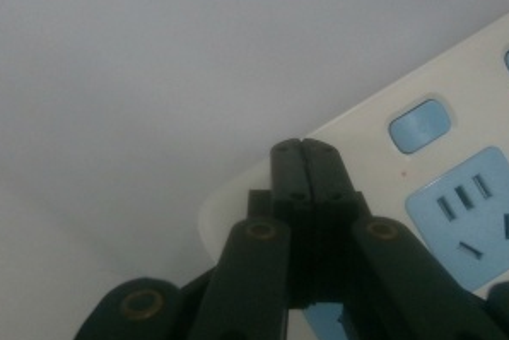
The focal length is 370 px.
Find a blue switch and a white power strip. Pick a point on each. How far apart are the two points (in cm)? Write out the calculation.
Blue switch: at (419, 125), depth ≈ 11.3 cm
White power strip: at (504, 152), depth ≈ 11.2 cm
Difference across the image ≈ 2.7 cm
Depth difference = 11.3 − 11.2 = 0.1 cm
Distance = √(difference across the image² + depth difference²) = √(2.7² + 0.1²) = 2.7 cm
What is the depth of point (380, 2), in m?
0.145
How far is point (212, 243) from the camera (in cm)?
11.2
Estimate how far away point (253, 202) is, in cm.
8.7
